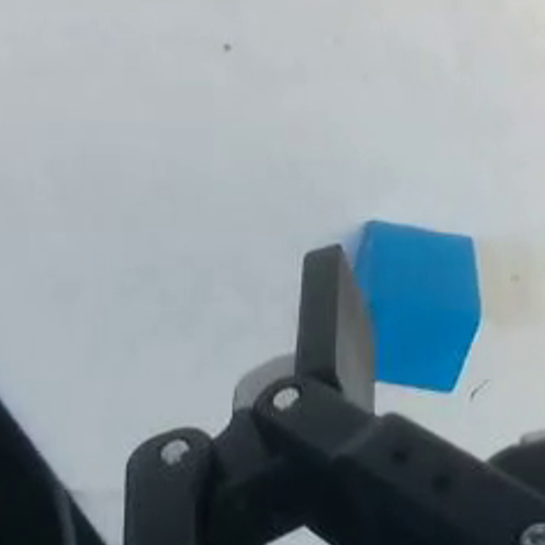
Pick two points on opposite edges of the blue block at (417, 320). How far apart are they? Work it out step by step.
Real size ≈ 6.9 cm
Edge pixels: (417, 228), (417, 387)
Size in the image = 387 - 228 = 159 px
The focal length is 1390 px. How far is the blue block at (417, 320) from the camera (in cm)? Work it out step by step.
Distance from the camera = focal length × real size / size in the image = 1390 × 6.9 / 159 = 60.3 cm
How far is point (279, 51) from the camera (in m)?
0.545
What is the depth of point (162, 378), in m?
0.676
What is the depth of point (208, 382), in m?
0.679
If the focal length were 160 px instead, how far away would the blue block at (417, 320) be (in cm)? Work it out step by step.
Distance from the camera = focal length × real size / size in the image = 160 × 6.9 / 159 = 6.9 cm
